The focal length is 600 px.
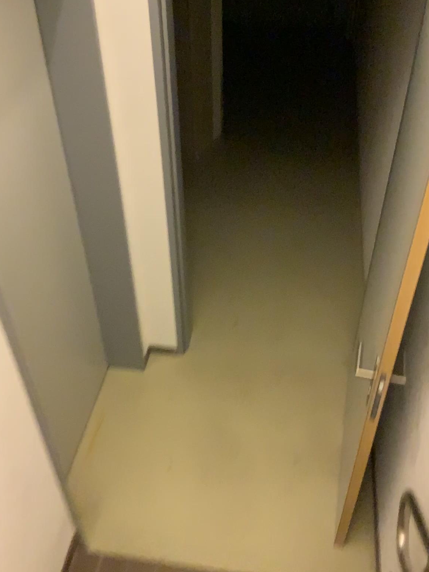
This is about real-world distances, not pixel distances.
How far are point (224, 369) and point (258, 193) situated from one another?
5.64 ft

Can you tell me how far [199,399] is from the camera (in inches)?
120

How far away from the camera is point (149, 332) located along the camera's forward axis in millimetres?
3119

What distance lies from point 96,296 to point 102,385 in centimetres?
53

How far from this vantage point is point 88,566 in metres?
2.31

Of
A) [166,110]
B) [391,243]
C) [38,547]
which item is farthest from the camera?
[166,110]

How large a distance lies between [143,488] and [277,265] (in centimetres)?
171

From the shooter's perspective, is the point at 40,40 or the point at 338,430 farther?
the point at 338,430

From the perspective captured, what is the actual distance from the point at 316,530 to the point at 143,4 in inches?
85.3

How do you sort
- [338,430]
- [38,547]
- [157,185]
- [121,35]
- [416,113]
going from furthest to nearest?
[338,430]
[157,185]
[121,35]
[38,547]
[416,113]

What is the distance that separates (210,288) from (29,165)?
1768mm

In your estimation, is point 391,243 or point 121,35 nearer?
point 391,243

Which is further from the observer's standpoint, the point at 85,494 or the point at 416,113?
the point at 85,494

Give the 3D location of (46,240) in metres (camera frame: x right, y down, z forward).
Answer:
(-0.64, -0.17, 2.27)

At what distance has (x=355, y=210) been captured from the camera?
167 inches

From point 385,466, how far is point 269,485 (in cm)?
61

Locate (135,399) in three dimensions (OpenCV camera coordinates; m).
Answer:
(-0.40, 0.58, 3.05)

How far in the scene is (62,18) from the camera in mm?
2009

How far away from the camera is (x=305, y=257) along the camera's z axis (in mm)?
3878

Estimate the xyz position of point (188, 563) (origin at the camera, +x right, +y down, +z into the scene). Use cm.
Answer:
(-10, 112, 240)

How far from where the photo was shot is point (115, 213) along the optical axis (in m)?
2.52

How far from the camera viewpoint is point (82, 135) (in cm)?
228

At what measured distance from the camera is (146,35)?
2.11 meters
